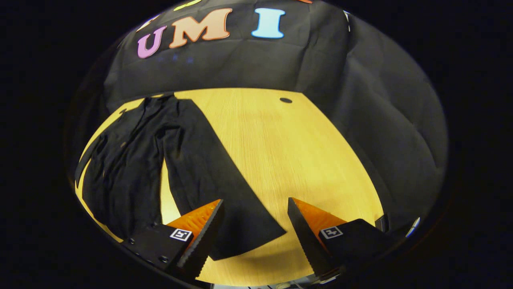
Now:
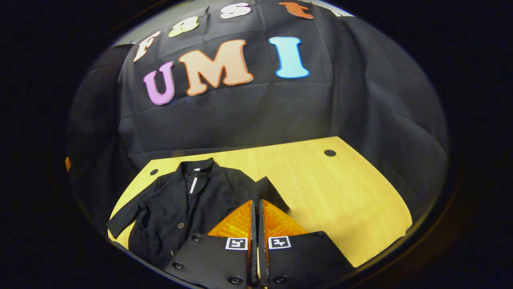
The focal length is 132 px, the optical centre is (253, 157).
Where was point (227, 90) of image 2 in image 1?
[203, 44]
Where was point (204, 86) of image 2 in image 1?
[185, 40]
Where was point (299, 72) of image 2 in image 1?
[274, 34]
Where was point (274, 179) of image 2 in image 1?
[219, 109]
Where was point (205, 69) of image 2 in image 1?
[190, 28]
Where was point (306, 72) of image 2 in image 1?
[280, 35]
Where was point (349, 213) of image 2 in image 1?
[282, 142]
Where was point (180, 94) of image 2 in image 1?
[163, 48]
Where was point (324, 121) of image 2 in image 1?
[290, 75]
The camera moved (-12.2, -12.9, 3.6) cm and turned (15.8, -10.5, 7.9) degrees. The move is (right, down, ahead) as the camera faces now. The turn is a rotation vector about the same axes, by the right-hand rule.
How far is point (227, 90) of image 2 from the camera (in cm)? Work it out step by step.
Same point in image 1: (203, 44)
Lens distortion: too large to triangulate
Depth ≈ 55.9 cm
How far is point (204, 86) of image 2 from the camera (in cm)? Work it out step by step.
Same point in image 1: (185, 40)
Lens distortion: too large to triangulate
Depth ≈ 54.5 cm
